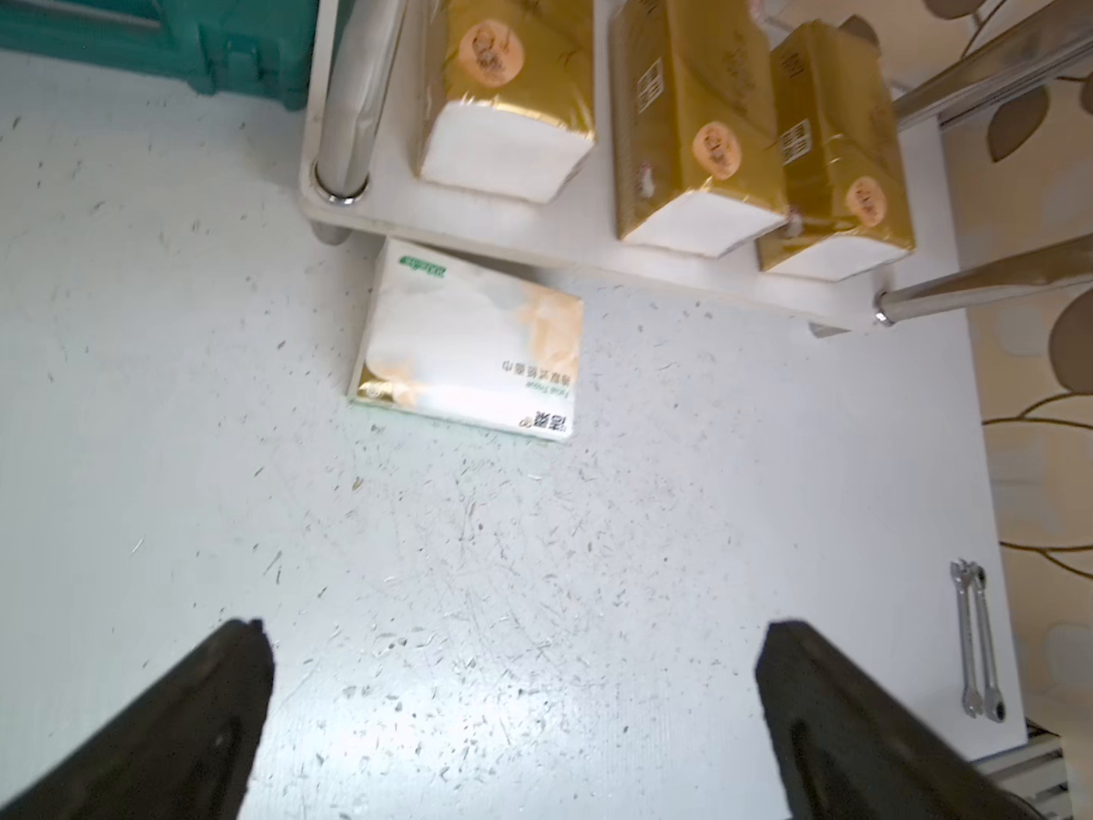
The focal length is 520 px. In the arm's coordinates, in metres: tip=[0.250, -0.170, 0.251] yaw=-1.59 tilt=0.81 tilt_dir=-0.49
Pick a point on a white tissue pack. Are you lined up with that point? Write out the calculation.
White tissue pack: at (469, 351)
Where the gripper would land if lowered straight down: (337, 535)
Error right in the image ~ 0.058 m
Error up in the image ~ 0.096 m
Image right, in the arm's axes = (cos(yaw), sin(yaw)) = (cos(-1.59), sin(-1.59)) = (-0.019, -1.000)
Image up, in the arm's axes = (-sin(yaw), cos(yaw)) = (1.000, -0.019)
Move = error right * image right + error up * image up = 0.058 * (-0.019, -1.000) + 0.096 * (1.000, -0.019) = (0.095, -0.060) m
Target = tip + move = (0.250, -0.170) + (0.095, -0.060) = (0.345, -0.230) m
Length of the move = sqrt(0.095**2 + (-0.060)**2) = 0.112 m
Lined up (within 0.02 m)? 0.112 >= 0.02, so no
